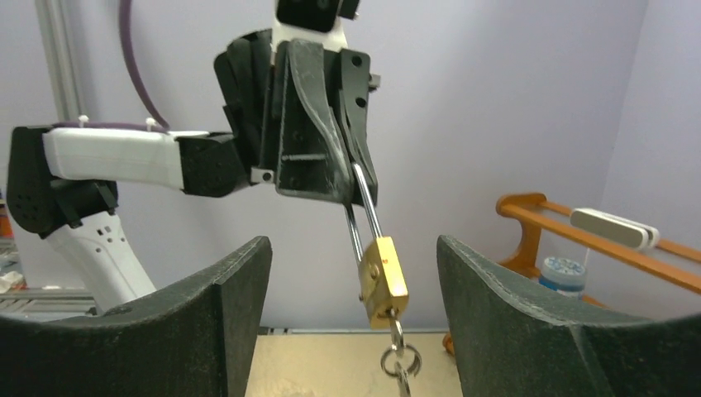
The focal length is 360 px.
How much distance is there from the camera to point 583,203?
750mm

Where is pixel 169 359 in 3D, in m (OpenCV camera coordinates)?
(-0.036, 0.030, 0.069)

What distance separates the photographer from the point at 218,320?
3.62 inches

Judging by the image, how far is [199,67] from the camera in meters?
0.648

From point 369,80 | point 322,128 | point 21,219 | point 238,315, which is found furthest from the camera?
point 21,219

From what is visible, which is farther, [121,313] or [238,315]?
[238,315]

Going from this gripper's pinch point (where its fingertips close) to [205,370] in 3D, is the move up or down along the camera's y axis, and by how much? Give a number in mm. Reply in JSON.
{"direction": "down", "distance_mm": 25}

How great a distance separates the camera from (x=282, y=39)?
0.789 feet

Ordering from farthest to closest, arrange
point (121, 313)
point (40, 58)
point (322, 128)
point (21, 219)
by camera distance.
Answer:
1. point (40, 58)
2. point (21, 219)
3. point (322, 128)
4. point (121, 313)

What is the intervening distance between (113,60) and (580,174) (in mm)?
923

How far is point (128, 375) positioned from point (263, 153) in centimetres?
19.9

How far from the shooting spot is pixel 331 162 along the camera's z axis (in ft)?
0.603

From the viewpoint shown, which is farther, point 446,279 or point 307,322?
point 307,322

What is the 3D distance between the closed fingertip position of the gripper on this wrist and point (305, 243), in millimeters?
613

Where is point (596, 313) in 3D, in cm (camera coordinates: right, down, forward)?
(4.6, 2.1, 6.9)

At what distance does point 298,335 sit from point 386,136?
17.43 inches

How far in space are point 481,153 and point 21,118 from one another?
2.889 ft

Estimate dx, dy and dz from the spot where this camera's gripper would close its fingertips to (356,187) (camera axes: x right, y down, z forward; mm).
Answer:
(1, -23, 26)

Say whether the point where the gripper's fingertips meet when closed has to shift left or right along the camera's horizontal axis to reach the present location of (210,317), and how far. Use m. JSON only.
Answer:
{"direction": "left", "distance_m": 0.034}

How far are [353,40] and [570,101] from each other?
0.433m

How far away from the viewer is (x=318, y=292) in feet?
2.565

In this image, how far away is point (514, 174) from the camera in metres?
0.726

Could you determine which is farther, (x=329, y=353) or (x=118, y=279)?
(x=329, y=353)

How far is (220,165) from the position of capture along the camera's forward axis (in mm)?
327

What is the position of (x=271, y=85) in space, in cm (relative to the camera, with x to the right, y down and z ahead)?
(-5.8, -8.0, 24.1)

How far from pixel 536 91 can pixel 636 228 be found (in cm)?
33.3

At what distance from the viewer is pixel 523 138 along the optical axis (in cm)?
70.6
